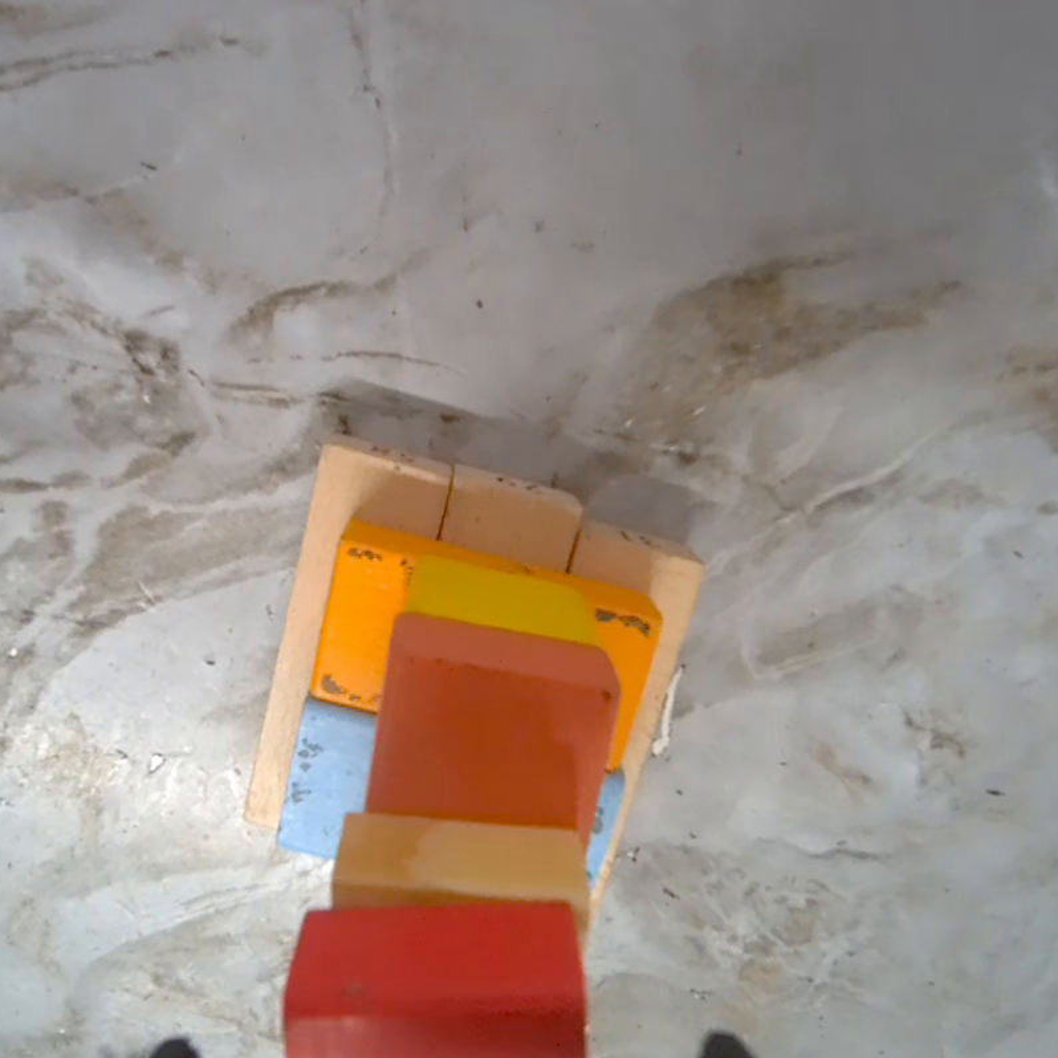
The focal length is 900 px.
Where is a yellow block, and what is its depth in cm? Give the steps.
Position in the image: (402, 857)
Edge pixels: (337, 857), (587, 881)
Size in the image = √((587 − 337)² + (881 − 857)²) = 251 px
Physical size ≈ 2.9 cm
Depth = focal length × physical size ÷ size in the image = 900 × 2.9 ÷ 251 = 10.4 cm
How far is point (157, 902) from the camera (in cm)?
20.3
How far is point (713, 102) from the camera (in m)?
0.160
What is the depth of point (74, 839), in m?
0.199
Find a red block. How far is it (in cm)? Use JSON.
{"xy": [436, 995], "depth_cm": 8.9}
